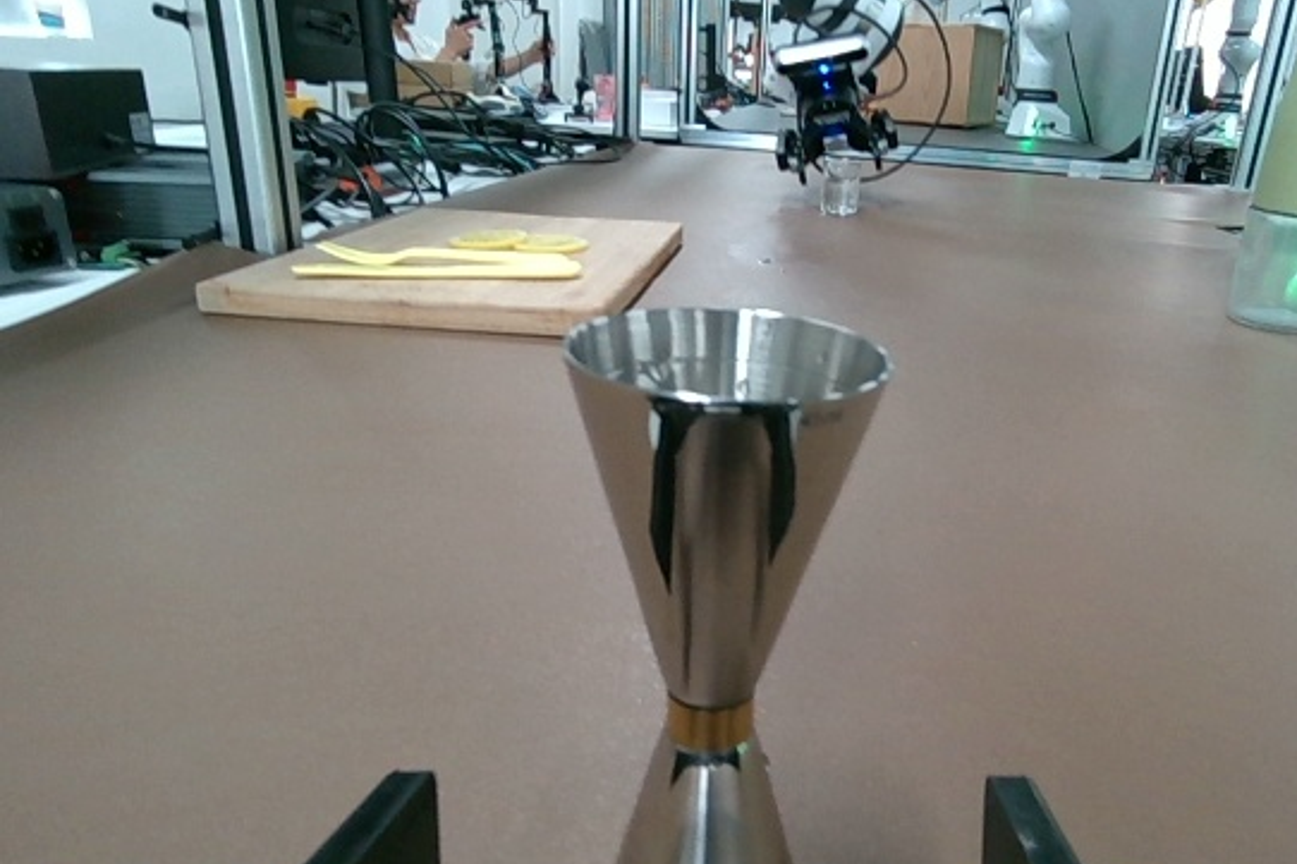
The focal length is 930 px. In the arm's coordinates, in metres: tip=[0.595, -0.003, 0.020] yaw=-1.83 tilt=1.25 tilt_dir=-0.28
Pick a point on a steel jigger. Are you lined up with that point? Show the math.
Steel jigger: at (714, 647)
Going straight down, the gripper lands at: (715, 791)
Error right in the image ≈ 0.000 m
Error up in the image ≈ -0.012 m, ignoring height (the point only appears above the landing spot because of the viewpoint)
Image right, in the arm's axes = (cos(yaw), sin(yaw)) = (cos(-1.83), sin(-1.83)) = (-0.256, -0.967)
Image up, in the arm's axes = (-sin(yaw), cos(yaw)) = (0.967, -0.256)
Move = error right × image right + error up × image up = 0.000 × (-0.256, -0.967) + (-0.012) × (0.967, -0.256) = (-0.012, 0.003) m
Goal = tip + move = (0.595, -0.003) + (-0.012, 0.003) = (0.583, 0.000) m
Length of the move = √((-0.012)² + 0.003²) = 0.012 m
Lined up (within 0.02 m)? 0.012 < 0.02, so yes
